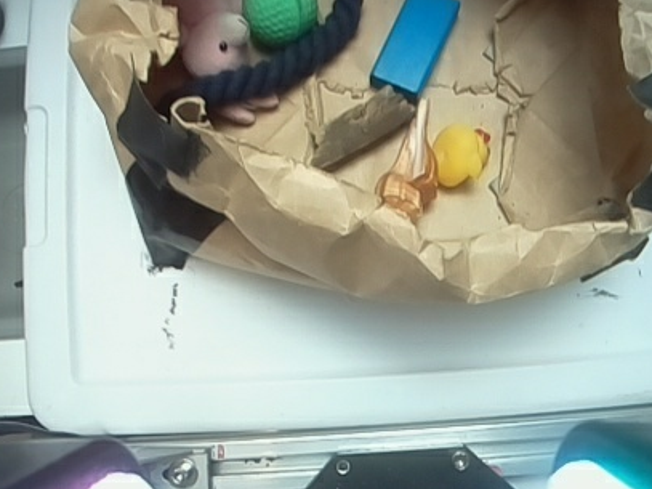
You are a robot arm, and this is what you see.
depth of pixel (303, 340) Around 28.8 cm
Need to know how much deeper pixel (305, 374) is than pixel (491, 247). Around 10.0 cm
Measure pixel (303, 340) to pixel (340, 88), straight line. Around 14.3 cm
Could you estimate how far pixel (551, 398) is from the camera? Around 27.7 cm
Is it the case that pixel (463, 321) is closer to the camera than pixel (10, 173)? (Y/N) Y
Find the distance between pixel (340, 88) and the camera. Around 30.5 cm
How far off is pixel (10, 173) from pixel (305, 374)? Around 23.1 cm
